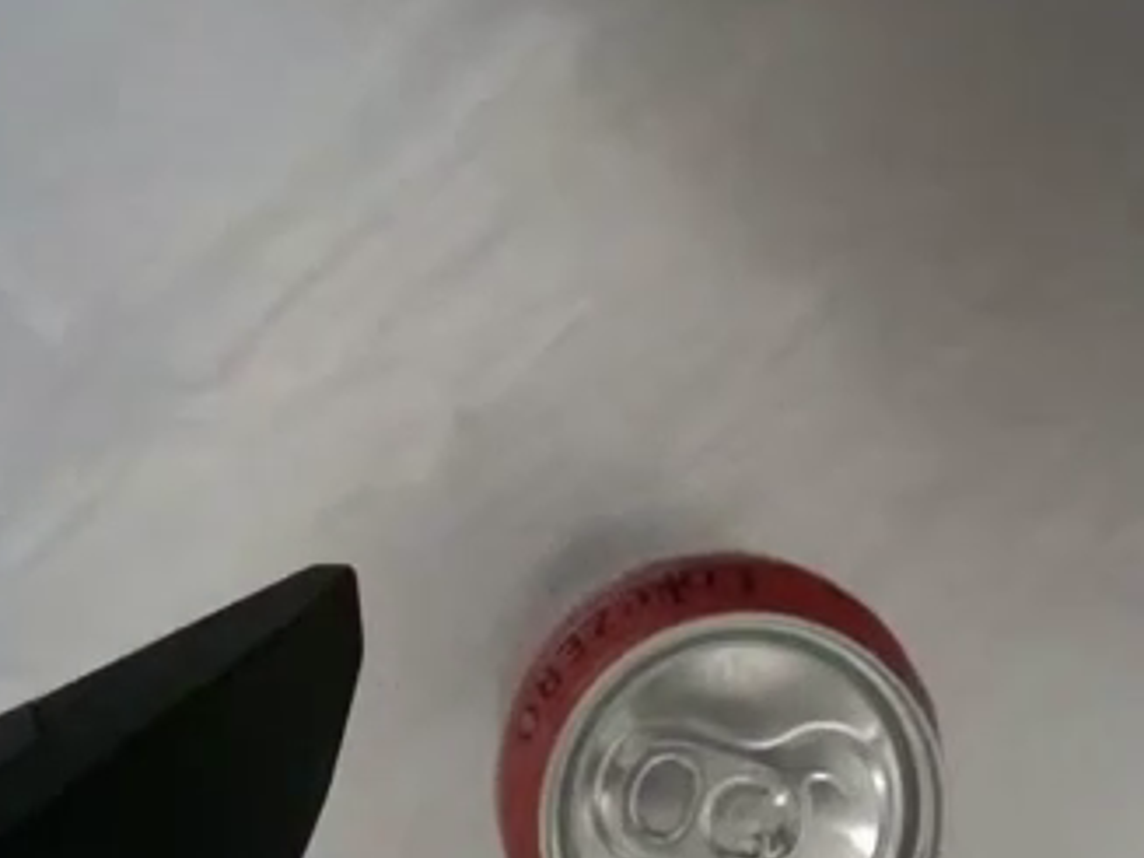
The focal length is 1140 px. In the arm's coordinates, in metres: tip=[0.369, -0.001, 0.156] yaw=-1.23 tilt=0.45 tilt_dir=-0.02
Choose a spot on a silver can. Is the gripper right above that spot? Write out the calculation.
Silver can: pixel (718, 754)
Spot straight below the gripper: (651, 594)
Error right in the image ≈ 0.008 m
Error up in the image ≈ -0.020 m
Image right, in the arm's axes = (cos(yaw), sin(yaw)) = (cos(-1.23), sin(-1.23)) = (0.334, -0.942)
Image up, in the arm's axes = (-sin(yaw), cos(yaw)) = (0.942, 0.334)
Move = error right × image right + error up × image up = 0.008 × (0.334, -0.942) + (-0.020) × (0.942, 0.334) = (-0.016, -0.014) m
Goal = tip + move = (0.369, -0.001) + (-0.016, -0.014) = (0.353, -0.015) m
Length of the move = √((-0.016)² + (-0.014)²) = 0.021 m
Lined up (within 0.02 m)? 0.021 ≥ 0.02, so no
